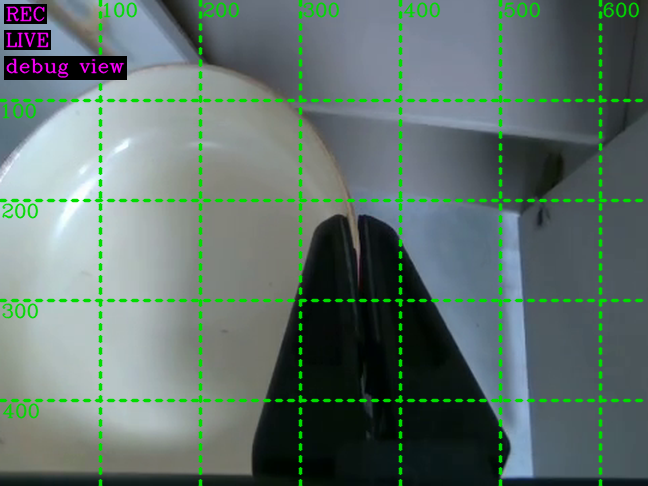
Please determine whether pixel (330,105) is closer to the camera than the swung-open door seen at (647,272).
No
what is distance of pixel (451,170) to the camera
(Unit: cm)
72cm
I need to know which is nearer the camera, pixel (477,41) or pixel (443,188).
Pixel (477,41)
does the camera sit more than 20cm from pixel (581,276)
Yes
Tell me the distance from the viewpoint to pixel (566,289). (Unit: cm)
51cm
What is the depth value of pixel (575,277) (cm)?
49cm
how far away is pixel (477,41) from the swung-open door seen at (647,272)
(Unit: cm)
28cm
